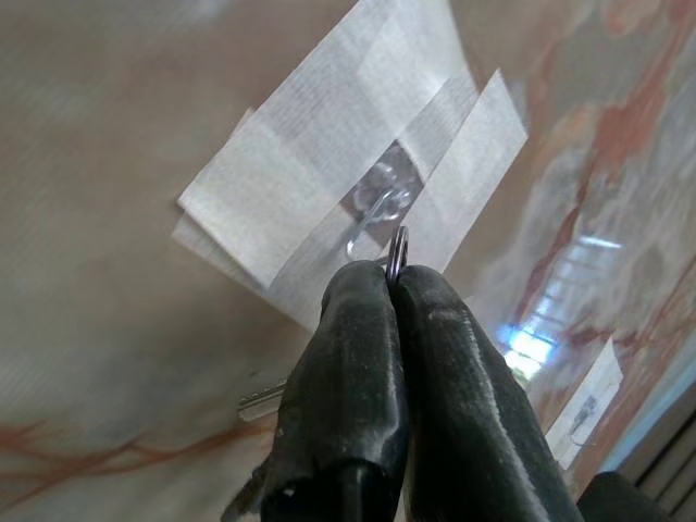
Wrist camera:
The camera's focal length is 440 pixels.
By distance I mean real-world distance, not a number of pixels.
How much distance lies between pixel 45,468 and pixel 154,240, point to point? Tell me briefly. roughly 6.0 cm
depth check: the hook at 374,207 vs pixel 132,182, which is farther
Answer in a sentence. The more distant is the hook at 374,207.
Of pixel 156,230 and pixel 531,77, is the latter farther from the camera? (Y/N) Y
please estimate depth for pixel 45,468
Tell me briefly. Looks like 10.1 cm.
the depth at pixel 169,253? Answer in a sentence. I'd estimate 9.9 cm.
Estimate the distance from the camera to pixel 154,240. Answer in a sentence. I'd estimate 9.6 cm.
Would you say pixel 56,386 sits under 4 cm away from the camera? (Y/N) N
